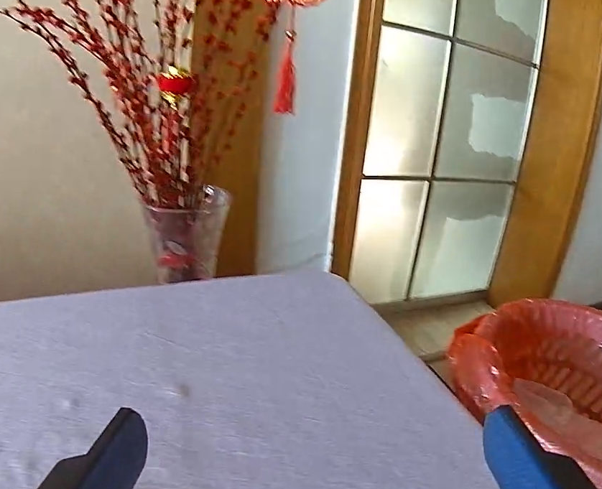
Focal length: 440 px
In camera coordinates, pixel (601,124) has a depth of 134.6 centimeters.
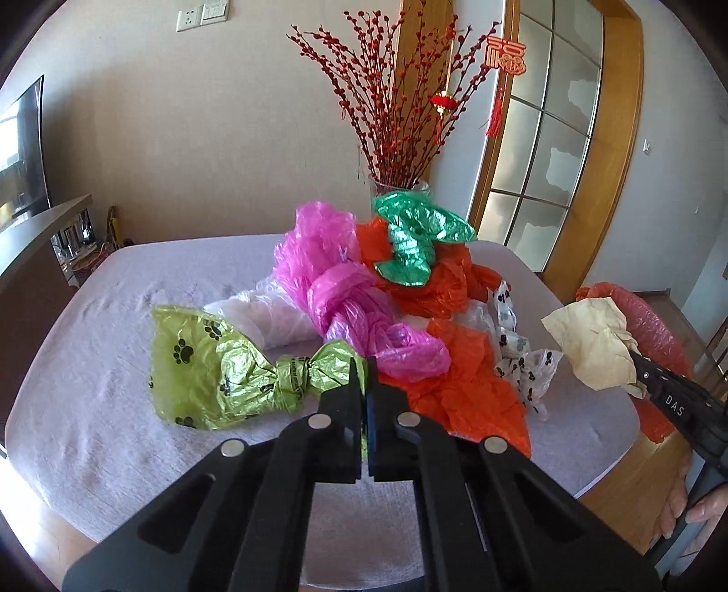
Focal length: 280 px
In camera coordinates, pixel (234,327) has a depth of 15.1 centimeters.
